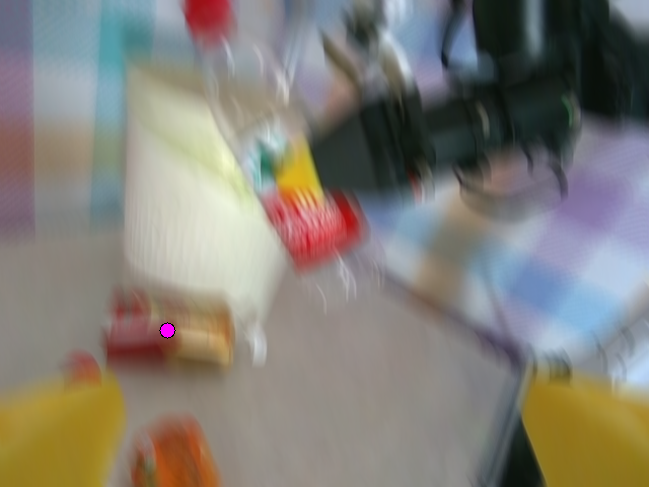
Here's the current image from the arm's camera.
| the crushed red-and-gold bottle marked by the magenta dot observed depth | 44.0 cm |
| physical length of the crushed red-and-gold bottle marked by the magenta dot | 17.9 cm |
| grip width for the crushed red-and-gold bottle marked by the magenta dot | 6.7 cm |
